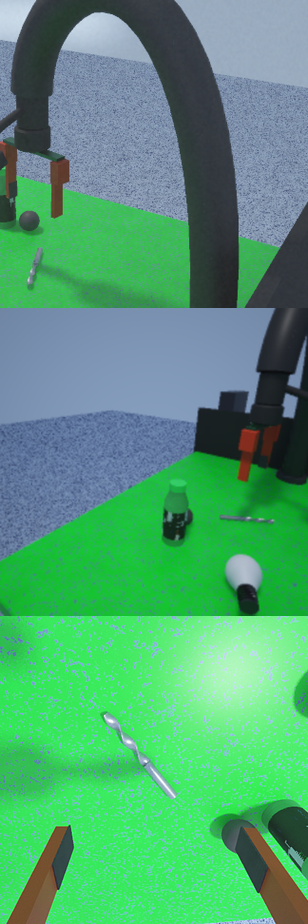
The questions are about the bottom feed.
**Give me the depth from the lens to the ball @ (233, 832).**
255 mm

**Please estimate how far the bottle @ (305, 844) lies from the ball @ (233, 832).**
63 mm

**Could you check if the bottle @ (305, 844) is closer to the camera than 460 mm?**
yes

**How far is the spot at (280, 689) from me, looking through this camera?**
220 mm

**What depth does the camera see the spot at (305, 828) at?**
231 mm

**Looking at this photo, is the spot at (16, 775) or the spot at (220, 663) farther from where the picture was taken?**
the spot at (16, 775)

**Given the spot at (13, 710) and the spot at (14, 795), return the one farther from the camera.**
the spot at (14, 795)

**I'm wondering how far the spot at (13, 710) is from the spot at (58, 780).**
84 mm

